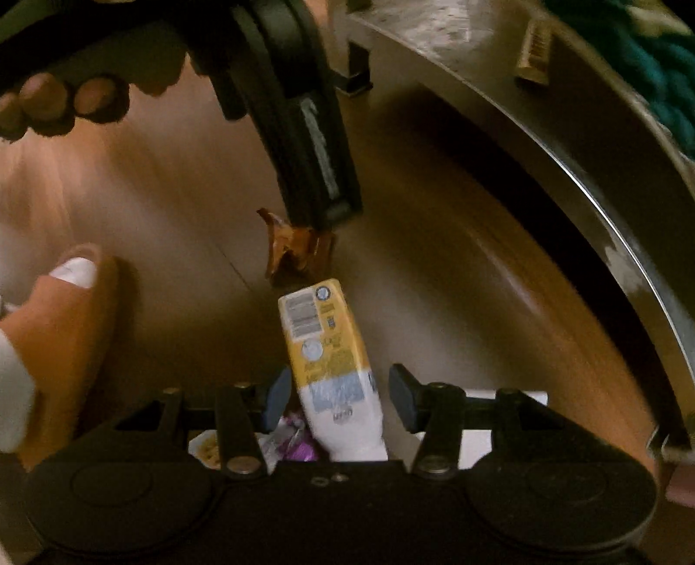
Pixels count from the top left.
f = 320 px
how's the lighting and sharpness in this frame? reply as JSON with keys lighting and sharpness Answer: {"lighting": "dim", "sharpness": "somewhat soft"}
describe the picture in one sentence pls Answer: A dark gripper is over a brown floor with a yellow and white package and other small items on it, while a hand holding a black device and a foot in a tan slipper show on the left.
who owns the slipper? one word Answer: Unknown
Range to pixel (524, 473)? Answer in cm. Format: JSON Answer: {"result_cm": 4.8}
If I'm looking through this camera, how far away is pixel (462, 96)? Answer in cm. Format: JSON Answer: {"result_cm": 19.8}
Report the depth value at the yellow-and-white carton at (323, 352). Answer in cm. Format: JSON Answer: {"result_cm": 21.4}
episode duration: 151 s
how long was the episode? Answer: 151 s
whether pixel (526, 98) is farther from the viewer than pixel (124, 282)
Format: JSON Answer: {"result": false}
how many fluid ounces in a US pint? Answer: There are 16 US fluid ounces in a US pint.
